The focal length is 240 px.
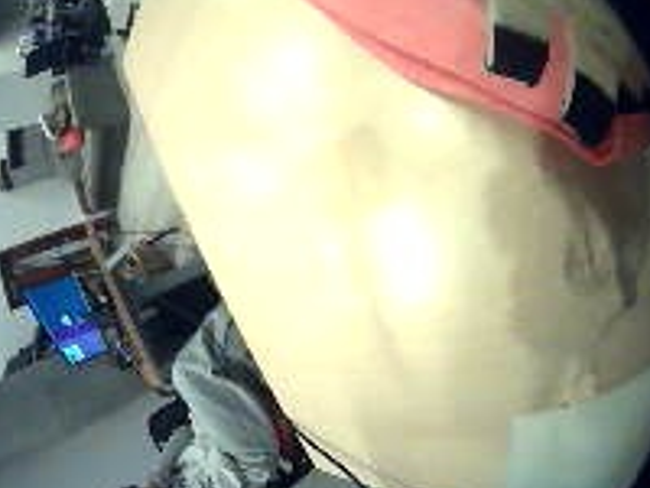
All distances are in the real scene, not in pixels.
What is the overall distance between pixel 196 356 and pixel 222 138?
30.93 inches

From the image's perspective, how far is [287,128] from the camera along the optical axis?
0.17 meters

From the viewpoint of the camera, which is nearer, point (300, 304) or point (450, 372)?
point (450, 372)

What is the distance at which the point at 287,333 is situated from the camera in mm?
236

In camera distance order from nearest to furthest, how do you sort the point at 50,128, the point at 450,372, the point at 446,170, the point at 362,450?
the point at 446,170 → the point at 450,372 → the point at 362,450 → the point at 50,128

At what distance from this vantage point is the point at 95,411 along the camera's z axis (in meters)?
1.13

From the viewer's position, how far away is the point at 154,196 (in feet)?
6.40

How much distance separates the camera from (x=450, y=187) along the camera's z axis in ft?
0.42

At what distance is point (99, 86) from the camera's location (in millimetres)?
1546

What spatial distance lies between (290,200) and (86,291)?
1547 mm

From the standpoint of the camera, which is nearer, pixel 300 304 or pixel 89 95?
pixel 300 304

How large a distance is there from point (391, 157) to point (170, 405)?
1696mm

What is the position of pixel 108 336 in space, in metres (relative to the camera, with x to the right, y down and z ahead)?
(-1.526, 0.680, 1.223)

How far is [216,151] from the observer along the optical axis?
0.706 feet

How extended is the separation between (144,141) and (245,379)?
225.7 cm

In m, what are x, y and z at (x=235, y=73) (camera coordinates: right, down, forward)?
(-0.066, -0.148, 0.173)

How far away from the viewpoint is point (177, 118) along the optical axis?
23.5 cm

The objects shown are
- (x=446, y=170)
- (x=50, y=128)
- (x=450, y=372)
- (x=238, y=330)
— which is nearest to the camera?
(x=446, y=170)

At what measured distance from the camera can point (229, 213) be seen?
9.13 inches

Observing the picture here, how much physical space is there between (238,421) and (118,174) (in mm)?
3442

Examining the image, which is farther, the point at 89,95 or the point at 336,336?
the point at 89,95

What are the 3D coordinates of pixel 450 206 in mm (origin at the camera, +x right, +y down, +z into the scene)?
(69, -20, 131)

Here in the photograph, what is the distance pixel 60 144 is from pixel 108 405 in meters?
3.03
